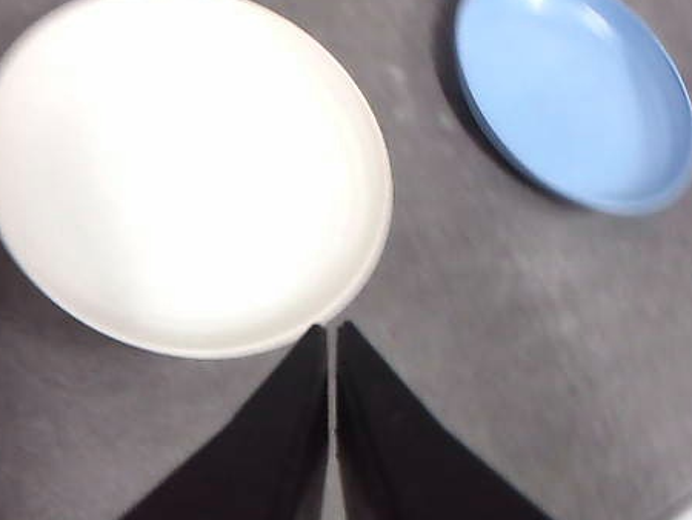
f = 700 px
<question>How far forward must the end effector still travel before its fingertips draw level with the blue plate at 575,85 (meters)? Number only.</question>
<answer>0.399</answer>
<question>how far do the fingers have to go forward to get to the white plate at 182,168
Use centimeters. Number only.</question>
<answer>23.6</answer>
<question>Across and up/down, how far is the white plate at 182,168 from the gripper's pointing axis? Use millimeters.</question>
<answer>left 79 / down 52</answer>
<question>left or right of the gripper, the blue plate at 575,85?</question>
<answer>right</answer>
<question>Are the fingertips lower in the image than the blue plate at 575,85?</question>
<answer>yes</answer>
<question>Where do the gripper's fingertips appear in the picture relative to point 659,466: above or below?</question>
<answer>above</answer>
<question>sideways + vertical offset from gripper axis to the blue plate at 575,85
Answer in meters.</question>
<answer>right 0.177 / down 0.046</answer>
